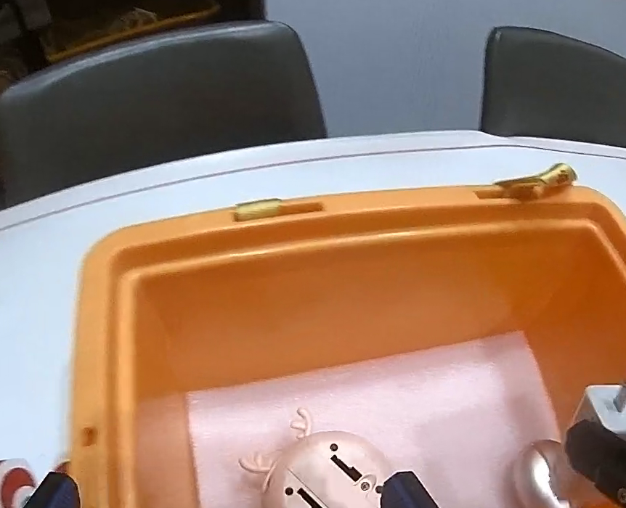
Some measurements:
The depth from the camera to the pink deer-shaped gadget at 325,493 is 20.1 cm.
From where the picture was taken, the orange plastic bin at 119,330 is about 16.5 cm away.
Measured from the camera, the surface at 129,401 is 14.7 cm away.
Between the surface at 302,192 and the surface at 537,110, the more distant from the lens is the surface at 537,110.
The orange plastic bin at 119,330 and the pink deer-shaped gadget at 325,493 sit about 13.0 cm from each other.
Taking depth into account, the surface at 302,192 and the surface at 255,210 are 24.1 cm apart.
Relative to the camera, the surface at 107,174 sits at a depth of 47.1 cm.
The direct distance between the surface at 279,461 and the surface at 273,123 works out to 40.2 cm.
